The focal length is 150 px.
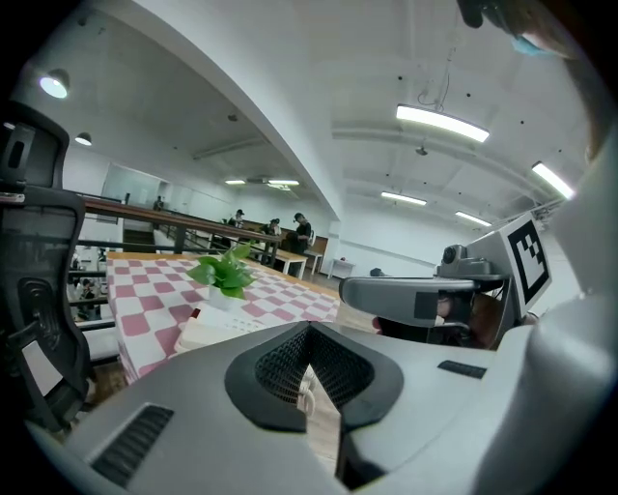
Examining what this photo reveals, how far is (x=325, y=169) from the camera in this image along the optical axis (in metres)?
2.867

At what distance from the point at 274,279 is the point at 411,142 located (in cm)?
330.5

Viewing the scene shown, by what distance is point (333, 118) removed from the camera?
223.8cm

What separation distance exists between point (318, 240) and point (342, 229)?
95.6cm

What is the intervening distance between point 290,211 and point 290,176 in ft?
4.156

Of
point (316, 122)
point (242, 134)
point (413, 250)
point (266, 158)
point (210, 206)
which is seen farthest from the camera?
point (210, 206)

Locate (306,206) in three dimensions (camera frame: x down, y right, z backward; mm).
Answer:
(-1595, -56, -5275)

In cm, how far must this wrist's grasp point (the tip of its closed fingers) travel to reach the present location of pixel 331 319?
51.9

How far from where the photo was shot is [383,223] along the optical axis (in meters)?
4.665

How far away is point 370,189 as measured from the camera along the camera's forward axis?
13.927 ft

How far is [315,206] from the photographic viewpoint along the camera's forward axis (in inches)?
205.65

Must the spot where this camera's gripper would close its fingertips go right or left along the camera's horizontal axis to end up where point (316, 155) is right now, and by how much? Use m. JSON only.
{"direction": "right", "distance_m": 0.135}

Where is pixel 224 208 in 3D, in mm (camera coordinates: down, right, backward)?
(-1719, -3491, -5499)

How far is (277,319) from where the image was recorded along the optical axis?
18.36 inches

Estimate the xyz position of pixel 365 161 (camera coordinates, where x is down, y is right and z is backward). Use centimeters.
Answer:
(-222.4, 145.6, -324.3)

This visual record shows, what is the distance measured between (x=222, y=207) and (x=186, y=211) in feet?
4.731

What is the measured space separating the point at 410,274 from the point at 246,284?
5.458 metres

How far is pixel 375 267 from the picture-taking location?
476.6cm

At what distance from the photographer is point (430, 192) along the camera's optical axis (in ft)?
10.614

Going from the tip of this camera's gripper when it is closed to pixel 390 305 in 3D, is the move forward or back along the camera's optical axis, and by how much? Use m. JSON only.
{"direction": "back", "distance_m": 0.026}

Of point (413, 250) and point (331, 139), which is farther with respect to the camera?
point (413, 250)

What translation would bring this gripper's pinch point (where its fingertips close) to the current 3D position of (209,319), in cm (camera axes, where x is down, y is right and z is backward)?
(9.8, -22.2, -15.2)

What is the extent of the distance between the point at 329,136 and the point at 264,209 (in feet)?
12.334

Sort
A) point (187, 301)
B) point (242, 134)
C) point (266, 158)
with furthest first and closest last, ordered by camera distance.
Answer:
1. point (266, 158)
2. point (242, 134)
3. point (187, 301)

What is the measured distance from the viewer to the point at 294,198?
5.327 metres

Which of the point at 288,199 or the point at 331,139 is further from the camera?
the point at 288,199

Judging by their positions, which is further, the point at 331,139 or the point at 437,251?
the point at 437,251
